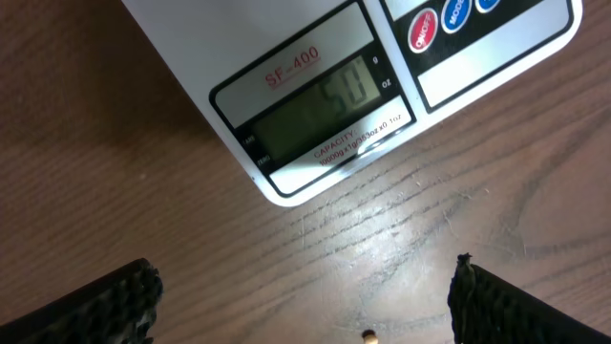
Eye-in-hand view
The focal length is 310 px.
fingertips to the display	Right: 9 mm, up: 41 mm and forward: 55 mm
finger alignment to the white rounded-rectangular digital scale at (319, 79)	Right: 6 mm and up: 51 mm
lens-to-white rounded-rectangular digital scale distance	122 mm
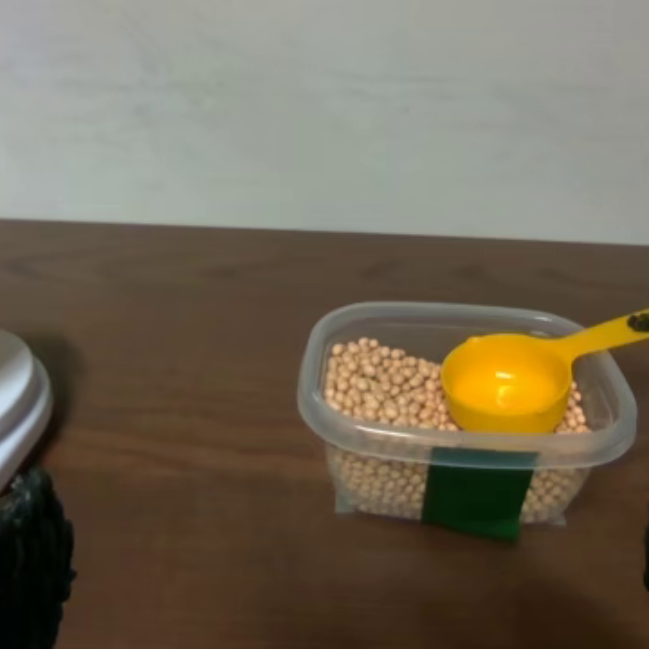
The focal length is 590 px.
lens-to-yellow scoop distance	296 mm
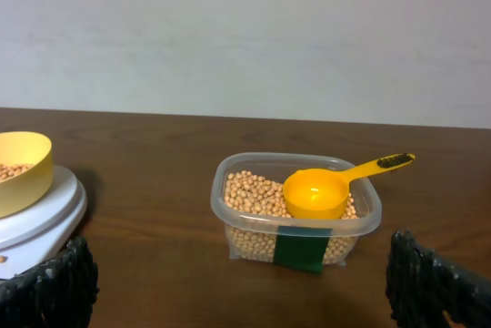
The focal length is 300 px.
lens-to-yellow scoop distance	298 mm
